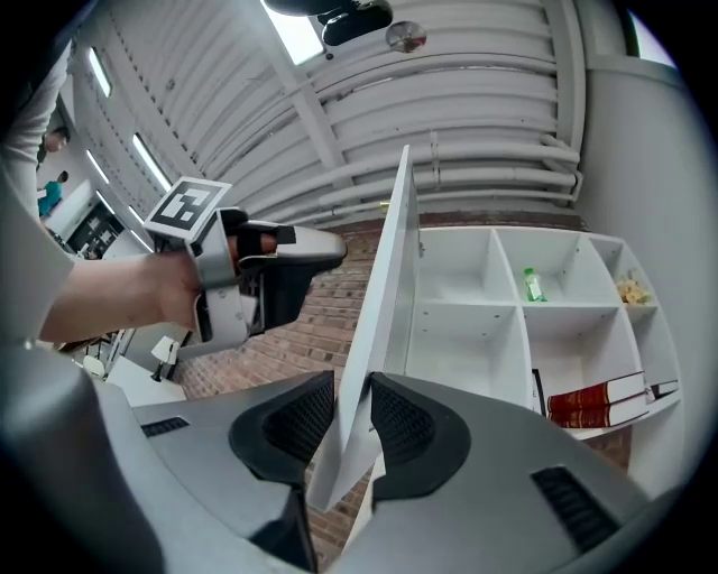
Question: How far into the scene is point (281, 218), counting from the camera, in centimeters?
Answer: 153.0 cm

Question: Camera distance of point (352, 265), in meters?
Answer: 1.087 m

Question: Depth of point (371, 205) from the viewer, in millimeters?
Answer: 1225 mm

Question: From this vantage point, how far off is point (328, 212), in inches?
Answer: 53.7 in

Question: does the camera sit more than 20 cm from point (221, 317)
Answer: no

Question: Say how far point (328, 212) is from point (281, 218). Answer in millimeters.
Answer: 533 mm

